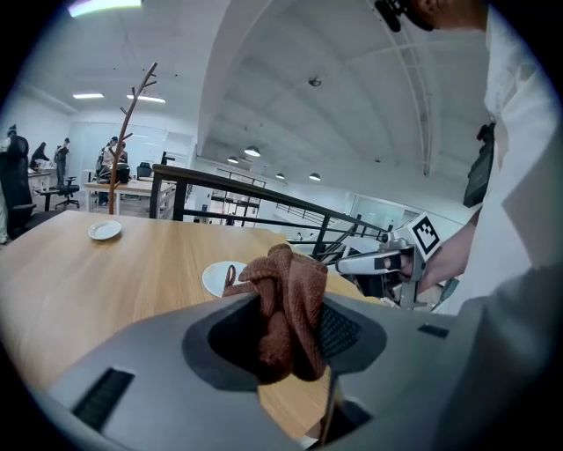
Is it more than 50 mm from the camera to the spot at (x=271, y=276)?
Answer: Yes.
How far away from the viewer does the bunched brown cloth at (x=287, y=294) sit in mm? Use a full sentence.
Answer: The estimated depth of the bunched brown cloth at (x=287, y=294) from the camera is 99 mm.
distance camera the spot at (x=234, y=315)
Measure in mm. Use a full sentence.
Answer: The camera's distance to the spot at (x=234, y=315) comes out to 74 mm.
